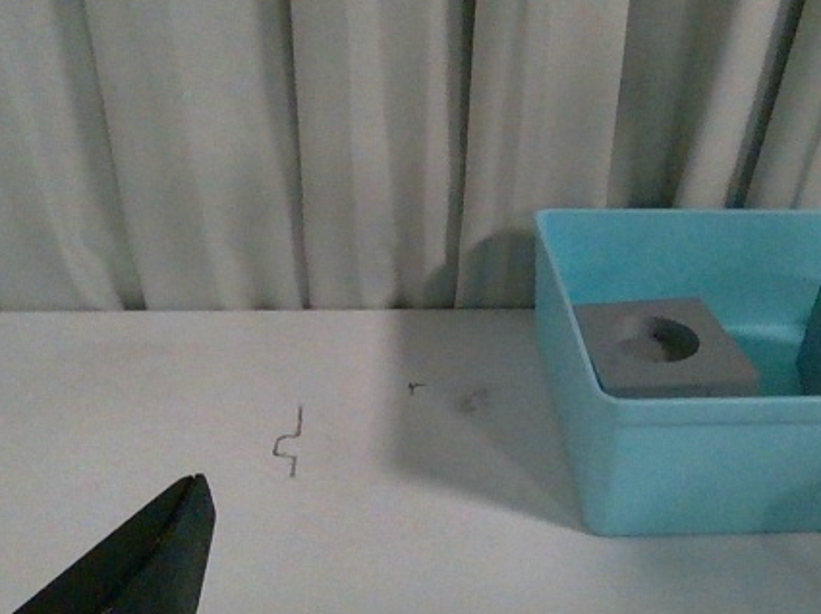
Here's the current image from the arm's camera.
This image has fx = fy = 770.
How far ahead of the fingertips is the box seen at <750, 466>, measured along the gripper's pointing direction?
A) 97.9 cm
B) 47.8 cm
C) 11.4 cm
D) 23.4 cm
D)

sideways move needed to align with the box seen at <750, 466>?
A) 15.4 cm to the left
B) 15.4 cm to the right
B)

